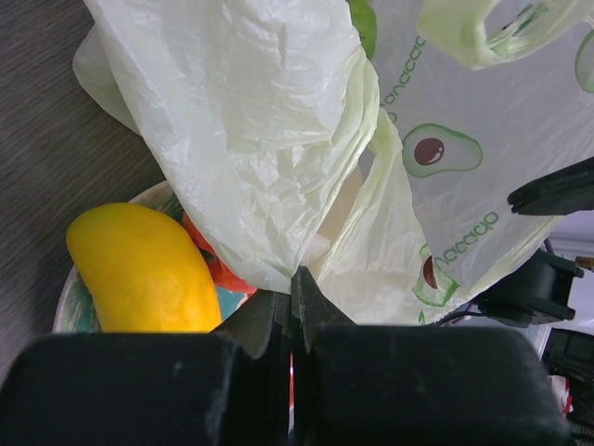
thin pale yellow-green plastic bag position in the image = (x=251, y=139)
